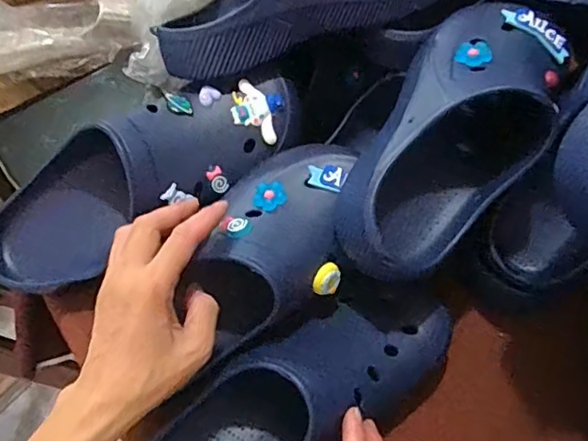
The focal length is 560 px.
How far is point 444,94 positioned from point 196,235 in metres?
0.197

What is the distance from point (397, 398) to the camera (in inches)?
16.40

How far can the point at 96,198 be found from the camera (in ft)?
1.612

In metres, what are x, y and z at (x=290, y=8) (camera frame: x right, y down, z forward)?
(-0.003, -0.169, 0.439)

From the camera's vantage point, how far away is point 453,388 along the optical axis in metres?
0.467

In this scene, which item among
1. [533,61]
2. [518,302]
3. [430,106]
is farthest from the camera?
[518,302]

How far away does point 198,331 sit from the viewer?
366 mm

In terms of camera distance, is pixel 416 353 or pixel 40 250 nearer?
pixel 416 353

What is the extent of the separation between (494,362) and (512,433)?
0.054 metres

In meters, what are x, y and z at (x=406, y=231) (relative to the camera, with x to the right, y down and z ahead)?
(0.081, 0.008, 0.410)

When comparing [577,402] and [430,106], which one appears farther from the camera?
[577,402]

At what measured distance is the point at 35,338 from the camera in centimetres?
56.4

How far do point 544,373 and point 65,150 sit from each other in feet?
1.437

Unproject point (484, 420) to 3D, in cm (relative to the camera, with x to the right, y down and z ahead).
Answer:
(15.0, 15.7, 45.3)

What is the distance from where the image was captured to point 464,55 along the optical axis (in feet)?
1.335

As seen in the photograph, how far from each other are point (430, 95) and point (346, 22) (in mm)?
118

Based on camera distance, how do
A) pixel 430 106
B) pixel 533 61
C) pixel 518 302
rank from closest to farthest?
pixel 430 106, pixel 533 61, pixel 518 302

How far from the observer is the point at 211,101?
1.531 ft

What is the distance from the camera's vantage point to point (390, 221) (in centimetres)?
41.4

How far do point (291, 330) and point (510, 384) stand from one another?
0.193 m

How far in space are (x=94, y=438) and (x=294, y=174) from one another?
0.221 m

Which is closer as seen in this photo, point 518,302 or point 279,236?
point 279,236

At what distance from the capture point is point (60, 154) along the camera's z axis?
48.0cm
